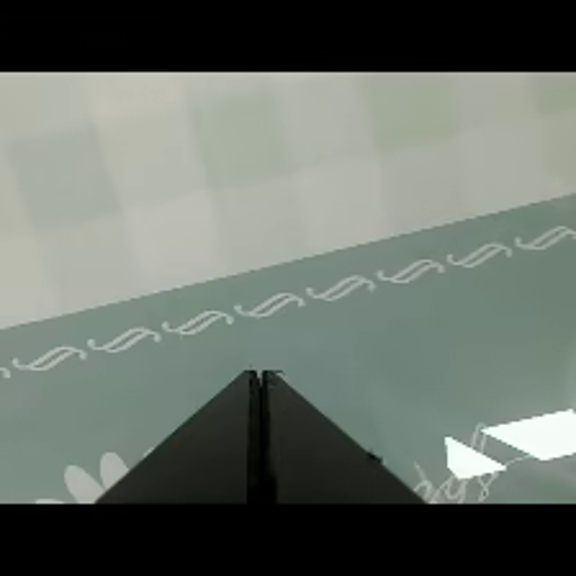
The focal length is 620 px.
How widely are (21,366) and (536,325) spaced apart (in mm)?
252

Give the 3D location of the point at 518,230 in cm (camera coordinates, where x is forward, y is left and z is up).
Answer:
(30.0, -12.2, 3.3)

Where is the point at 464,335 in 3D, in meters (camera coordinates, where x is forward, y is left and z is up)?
(0.309, -0.098, -0.019)

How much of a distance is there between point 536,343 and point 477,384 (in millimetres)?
37

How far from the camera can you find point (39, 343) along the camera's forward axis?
28.5cm

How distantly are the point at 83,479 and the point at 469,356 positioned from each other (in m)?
0.201

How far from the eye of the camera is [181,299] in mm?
288

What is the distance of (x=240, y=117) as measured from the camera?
275mm

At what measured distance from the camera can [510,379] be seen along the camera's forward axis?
0.318m

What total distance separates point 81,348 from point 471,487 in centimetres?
21.5

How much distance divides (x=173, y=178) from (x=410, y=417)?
167 mm

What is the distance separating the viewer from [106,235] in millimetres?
278

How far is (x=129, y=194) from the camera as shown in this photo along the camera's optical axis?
27.6 cm

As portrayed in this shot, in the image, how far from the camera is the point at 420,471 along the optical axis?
324 mm

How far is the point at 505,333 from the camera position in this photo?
0.311 meters

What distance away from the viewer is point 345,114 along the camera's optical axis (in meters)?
0.280

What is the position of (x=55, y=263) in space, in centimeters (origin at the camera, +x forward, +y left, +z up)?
(27.7, 9.6, 1.6)

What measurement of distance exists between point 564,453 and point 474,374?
72mm
